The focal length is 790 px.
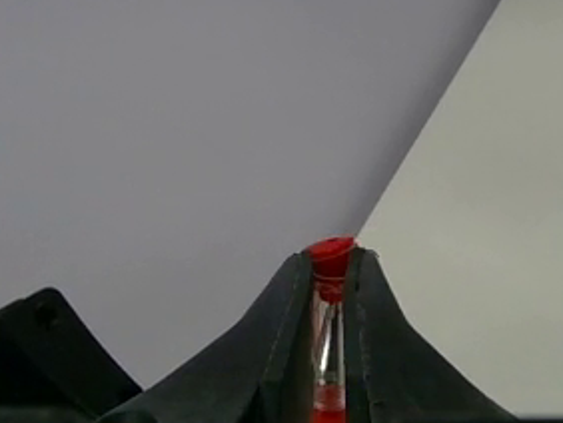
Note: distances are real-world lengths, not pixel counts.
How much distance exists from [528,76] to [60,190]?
386 millimetres

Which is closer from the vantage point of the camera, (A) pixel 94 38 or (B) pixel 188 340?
(A) pixel 94 38

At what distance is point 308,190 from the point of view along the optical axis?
2.356 ft

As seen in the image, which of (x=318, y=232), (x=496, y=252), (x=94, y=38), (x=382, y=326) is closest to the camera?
(x=382, y=326)

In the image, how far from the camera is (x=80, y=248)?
2.158 ft

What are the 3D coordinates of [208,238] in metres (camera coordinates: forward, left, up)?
(0.694, 0.062, -0.023)

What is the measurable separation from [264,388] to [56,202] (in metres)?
0.582

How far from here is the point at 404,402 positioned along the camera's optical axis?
81 mm

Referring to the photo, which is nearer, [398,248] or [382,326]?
[382,326]

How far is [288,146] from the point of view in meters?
0.701

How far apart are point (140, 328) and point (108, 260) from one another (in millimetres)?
67

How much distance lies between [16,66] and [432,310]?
35.9 cm

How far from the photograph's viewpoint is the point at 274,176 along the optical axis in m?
0.703

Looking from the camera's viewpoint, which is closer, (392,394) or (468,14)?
(392,394)

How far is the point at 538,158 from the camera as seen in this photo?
1.853ft

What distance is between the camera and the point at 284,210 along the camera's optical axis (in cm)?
71.4

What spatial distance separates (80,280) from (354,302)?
1.881 ft

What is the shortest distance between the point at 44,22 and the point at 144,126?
10.9 cm

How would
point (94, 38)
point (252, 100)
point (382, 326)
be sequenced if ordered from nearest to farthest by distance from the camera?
point (382, 326), point (94, 38), point (252, 100)

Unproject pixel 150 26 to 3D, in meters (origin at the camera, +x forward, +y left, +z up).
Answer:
(0.636, 0.103, 0.148)

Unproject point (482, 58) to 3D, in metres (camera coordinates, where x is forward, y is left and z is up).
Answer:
(0.694, -0.181, 0.138)

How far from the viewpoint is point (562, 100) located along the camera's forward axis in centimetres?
57.6

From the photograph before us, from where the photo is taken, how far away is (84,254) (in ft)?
2.162
